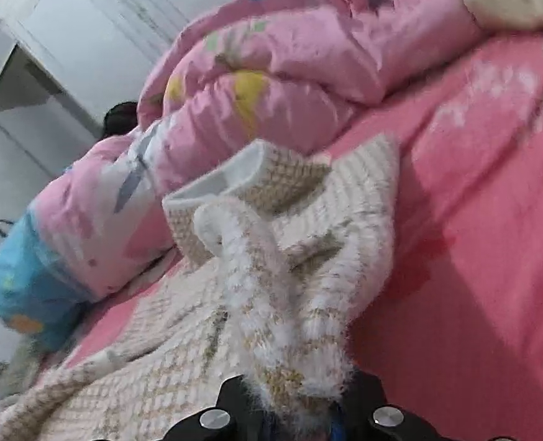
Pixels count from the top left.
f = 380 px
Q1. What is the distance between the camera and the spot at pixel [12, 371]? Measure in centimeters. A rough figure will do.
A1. Around 105 centimeters.

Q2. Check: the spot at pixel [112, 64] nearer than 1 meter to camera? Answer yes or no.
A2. No.

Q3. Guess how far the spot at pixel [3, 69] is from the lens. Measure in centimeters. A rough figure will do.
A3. Around 241 centimeters.

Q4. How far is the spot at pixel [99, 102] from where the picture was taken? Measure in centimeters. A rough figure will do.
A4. Around 254 centimeters.

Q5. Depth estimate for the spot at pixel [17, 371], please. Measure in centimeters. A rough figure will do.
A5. Around 102 centimeters.

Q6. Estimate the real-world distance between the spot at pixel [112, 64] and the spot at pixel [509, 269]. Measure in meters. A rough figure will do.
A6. Around 2.74 meters.

